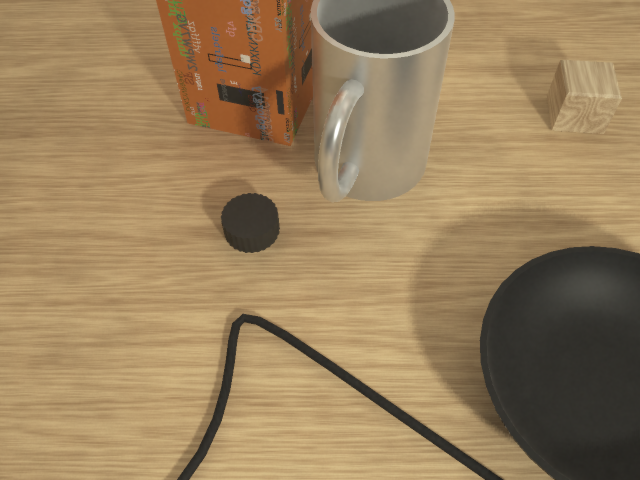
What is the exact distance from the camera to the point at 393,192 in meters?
0.357

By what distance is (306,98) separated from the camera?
0.395 m

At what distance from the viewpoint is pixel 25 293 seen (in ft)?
1.076

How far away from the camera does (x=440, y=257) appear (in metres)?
0.338

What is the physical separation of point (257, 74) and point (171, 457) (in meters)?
0.203

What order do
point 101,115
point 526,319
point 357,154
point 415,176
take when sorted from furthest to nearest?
1. point 101,115
2. point 415,176
3. point 357,154
4. point 526,319

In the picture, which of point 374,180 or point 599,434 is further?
point 374,180

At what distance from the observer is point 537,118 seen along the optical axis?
398 mm

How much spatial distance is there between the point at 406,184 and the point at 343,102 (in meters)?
0.091

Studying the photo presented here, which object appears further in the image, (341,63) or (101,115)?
(101,115)

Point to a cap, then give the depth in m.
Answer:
(250, 222), 0.335 m

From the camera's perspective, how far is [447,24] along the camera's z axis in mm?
290

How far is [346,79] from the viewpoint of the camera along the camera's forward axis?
29.3 centimetres

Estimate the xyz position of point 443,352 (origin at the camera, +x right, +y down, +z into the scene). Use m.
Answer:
(0.061, 0.055, 0.306)

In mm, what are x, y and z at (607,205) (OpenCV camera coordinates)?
(165, -20, 357)

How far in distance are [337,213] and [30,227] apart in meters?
0.174

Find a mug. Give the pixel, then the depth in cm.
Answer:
[379, 92], 29.3 cm

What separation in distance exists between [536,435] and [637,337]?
3.09 inches

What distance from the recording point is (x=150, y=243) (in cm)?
34.5
